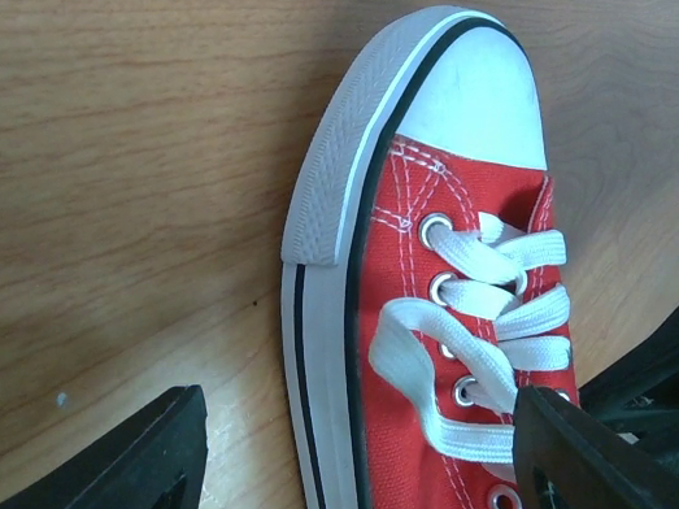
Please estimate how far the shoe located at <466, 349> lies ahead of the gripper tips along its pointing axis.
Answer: 3.9 cm
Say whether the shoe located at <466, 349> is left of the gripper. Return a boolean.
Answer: false
